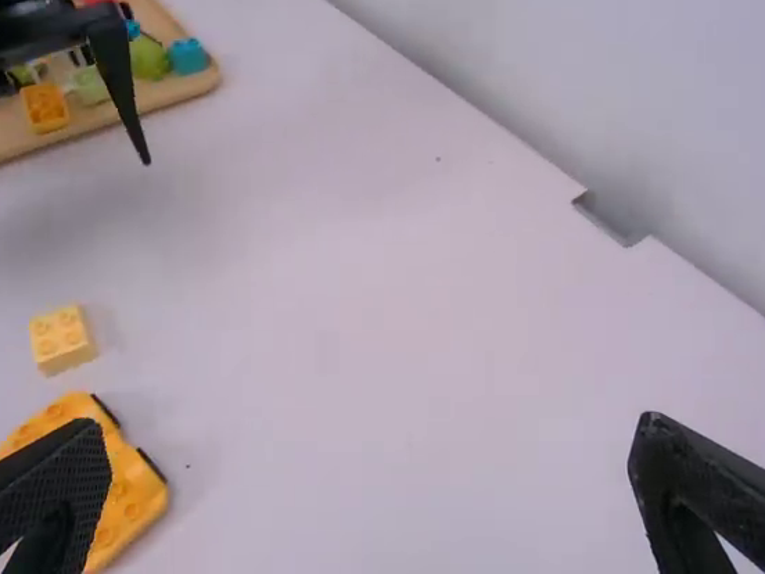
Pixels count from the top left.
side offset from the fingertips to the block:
Left: 194 mm.
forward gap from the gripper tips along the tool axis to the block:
213 mm.
